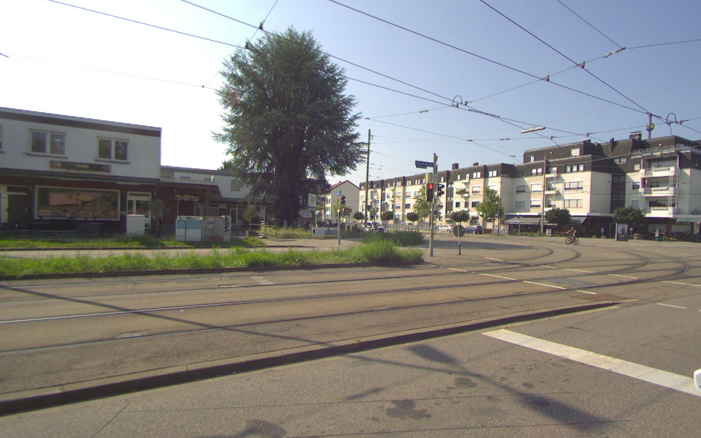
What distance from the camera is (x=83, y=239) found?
18.1 m

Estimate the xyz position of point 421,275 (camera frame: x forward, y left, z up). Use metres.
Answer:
(10.62, -1.99, -1.53)

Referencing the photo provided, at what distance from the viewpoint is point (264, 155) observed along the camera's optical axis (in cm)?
3399

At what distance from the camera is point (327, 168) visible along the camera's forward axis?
116 feet

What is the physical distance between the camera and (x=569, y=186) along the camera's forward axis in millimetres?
62176

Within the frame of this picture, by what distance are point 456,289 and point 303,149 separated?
25631 mm

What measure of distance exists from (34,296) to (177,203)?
23.5 meters

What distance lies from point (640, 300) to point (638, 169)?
62436mm

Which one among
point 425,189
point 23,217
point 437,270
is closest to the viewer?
point 437,270

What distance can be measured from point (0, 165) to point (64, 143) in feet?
10.8

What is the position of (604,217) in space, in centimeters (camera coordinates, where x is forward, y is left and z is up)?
(6218, -4178, 26)

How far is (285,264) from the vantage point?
37.2ft

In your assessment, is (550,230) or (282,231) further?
(550,230)

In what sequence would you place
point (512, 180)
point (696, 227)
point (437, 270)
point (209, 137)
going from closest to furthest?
1. point (437, 270)
2. point (209, 137)
3. point (696, 227)
4. point (512, 180)

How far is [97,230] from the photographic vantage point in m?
21.8

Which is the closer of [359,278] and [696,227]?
[359,278]

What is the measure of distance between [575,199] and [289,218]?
48.8 metres

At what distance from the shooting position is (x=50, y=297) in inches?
258

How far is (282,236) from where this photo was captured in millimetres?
25869

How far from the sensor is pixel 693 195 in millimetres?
55451

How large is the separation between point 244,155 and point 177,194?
27.9 ft

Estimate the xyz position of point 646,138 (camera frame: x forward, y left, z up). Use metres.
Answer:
(60.45, -47.13, 12.32)

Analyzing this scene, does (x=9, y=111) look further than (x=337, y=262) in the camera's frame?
Yes
